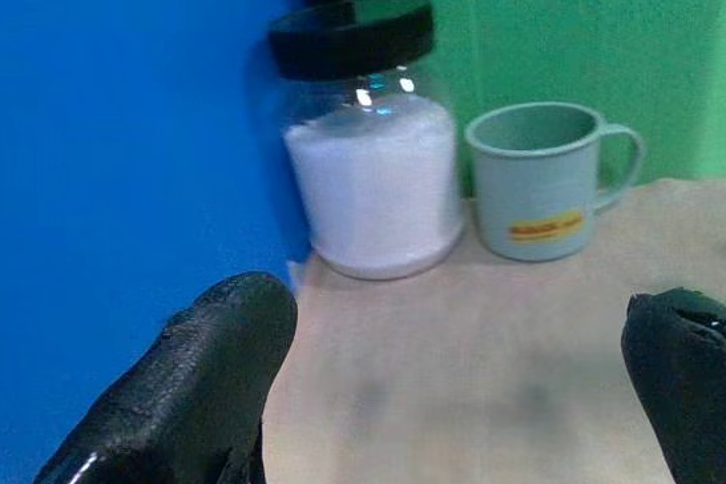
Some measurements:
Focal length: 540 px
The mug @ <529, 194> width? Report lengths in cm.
Somewhere near 10.4cm.
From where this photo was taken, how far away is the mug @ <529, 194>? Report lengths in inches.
The mug @ <529, 194> sits about 12.9in away.
